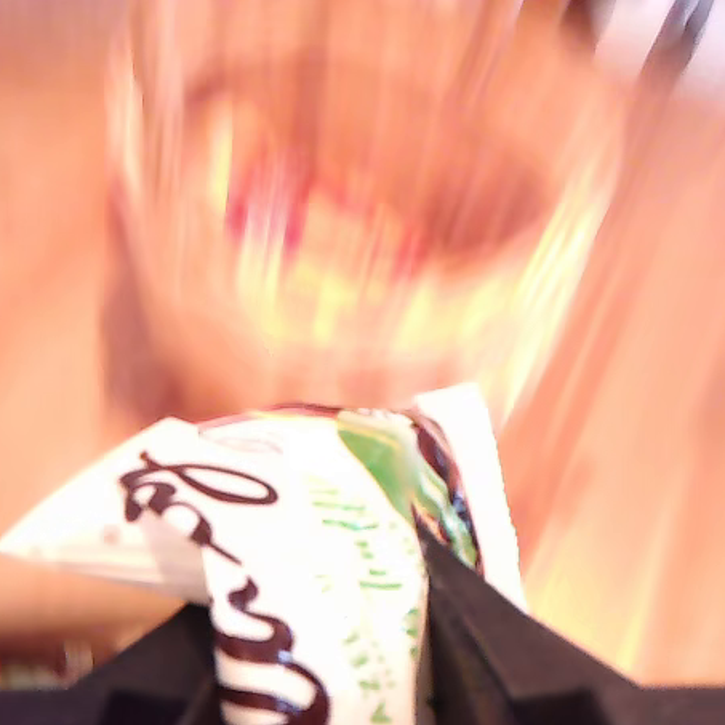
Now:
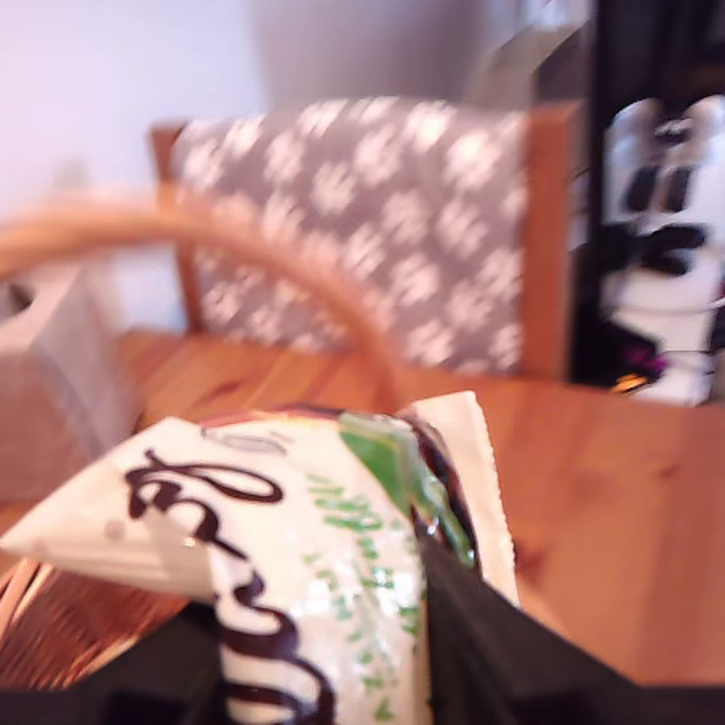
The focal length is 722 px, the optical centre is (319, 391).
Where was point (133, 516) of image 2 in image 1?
moved
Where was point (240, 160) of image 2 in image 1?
out of view
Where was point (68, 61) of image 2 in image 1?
out of view
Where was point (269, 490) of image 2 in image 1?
moved
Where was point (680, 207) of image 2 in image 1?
out of view
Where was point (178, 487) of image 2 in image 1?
moved
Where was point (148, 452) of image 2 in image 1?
moved
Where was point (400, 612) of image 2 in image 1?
moved
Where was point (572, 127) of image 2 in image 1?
out of view
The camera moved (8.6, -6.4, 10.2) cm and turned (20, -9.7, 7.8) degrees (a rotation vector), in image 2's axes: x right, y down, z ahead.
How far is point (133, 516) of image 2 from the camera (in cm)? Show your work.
In image 1: it moved, so can't triangulate
Depth ~ 11.0 cm
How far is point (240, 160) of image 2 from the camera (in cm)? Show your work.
In image 1: out of view, so can't triangulate
Depth ~ 51.2 cm
